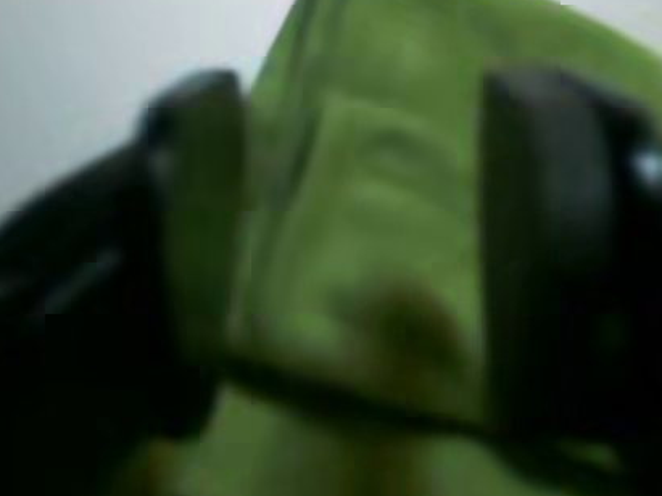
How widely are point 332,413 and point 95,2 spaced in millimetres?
93

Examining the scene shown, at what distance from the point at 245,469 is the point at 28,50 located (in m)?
0.090

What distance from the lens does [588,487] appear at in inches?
6.17

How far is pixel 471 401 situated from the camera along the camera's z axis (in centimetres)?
15.5

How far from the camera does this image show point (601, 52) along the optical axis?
16.6 cm

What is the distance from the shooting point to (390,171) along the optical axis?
0.156 metres

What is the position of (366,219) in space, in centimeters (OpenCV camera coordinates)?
(0.6, -0.5, 15.5)

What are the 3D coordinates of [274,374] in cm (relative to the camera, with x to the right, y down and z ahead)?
(-0.9, 2.1, 15.3)

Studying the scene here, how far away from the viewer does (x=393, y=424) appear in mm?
155

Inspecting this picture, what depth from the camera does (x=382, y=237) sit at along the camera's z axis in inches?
6.10

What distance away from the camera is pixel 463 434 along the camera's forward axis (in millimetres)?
156

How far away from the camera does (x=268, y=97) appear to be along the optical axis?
0.160 metres

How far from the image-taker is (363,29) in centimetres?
15.9

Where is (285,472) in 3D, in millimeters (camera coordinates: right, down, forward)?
(-7, 38, 152)
